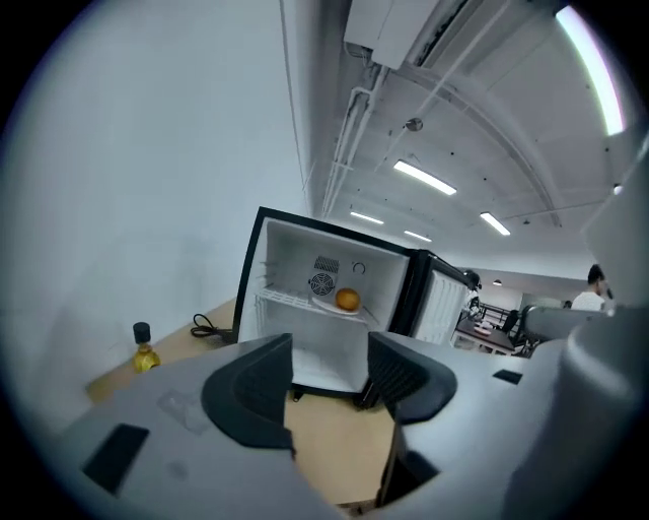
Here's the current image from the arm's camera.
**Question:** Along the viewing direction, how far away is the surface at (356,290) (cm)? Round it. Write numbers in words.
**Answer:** fifty-four centimetres

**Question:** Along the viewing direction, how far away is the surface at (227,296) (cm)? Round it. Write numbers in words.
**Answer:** seventy-five centimetres

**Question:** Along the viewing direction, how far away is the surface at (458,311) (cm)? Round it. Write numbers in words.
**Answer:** forty-five centimetres

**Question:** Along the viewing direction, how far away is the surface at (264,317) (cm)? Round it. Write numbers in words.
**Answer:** forty-nine centimetres

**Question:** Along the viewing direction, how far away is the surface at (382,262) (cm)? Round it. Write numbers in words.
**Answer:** forty-six centimetres

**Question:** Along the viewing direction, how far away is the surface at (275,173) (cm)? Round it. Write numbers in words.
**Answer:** ninety-seven centimetres

